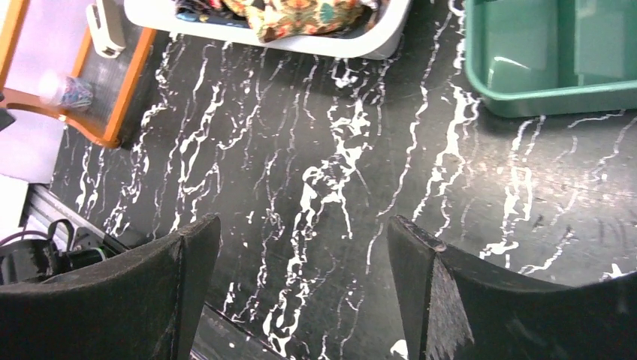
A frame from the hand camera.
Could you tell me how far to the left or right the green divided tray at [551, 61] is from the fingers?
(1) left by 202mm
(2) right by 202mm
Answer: (2)
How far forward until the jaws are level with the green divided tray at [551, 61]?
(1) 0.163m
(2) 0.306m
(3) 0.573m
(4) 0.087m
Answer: (1)
